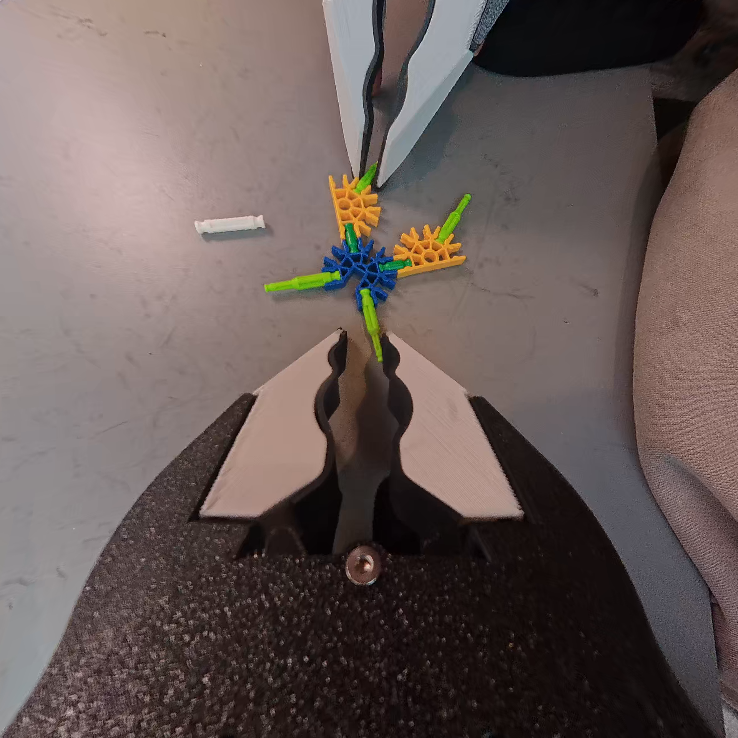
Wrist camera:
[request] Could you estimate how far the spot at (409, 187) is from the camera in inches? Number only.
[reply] 6.9
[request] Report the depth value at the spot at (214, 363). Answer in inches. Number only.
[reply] 5.7
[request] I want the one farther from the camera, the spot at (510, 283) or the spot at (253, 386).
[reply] spot at (510, 283)
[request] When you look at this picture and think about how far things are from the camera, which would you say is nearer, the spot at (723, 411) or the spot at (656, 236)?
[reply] spot at (723, 411)
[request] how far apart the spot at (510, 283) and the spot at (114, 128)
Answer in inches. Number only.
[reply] 9.0
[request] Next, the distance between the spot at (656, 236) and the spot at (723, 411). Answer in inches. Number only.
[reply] 3.8
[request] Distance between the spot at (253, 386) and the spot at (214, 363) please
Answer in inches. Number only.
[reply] 0.8
